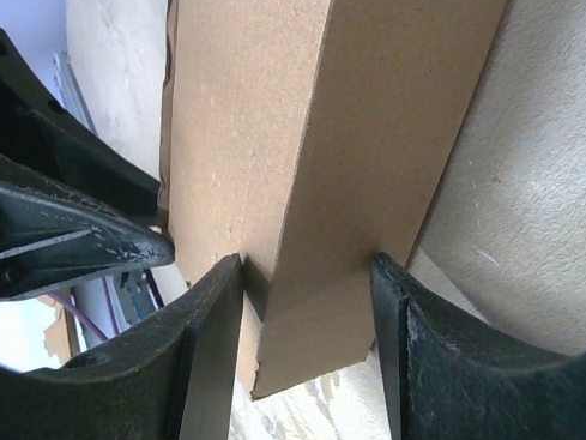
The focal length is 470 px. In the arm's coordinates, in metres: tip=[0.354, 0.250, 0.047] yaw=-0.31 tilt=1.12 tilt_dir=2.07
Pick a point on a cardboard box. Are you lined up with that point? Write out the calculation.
Cardboard box: at (332, 44)
Going straight down, the gripper lands at: (392, 242)
Offset right in the image ≈ 0.036 m (measured in the arm's xy plane; from this camera angle, the point appears left of the landing spot)
Offset up in the image ≈ 0.060 m
Image right, in the arm's axes = (cos(yaw), sin(yaw)) = (cos(-0.31), sin(-0.31)) = (0.952, -0.305)
Image up, in the arm's axes = (-sin(yaw), cos(yaw)) = (0.305, 0.952)
Move = offset right × image right + offset up × image up = 0.036 × (0.952, -0.305) + 0.060 × (0.305, 0.952) = (0.053, 0.046) m
Target = tip + move = (0.354, 0.250) + (0.053, 0.046) = (0.407, 0.296) m
Length of the move = √(0.053² + 0.046²) = 0.070 m
Lined up (within 0.02 m)? 0.070 ≥ 0.02, so no
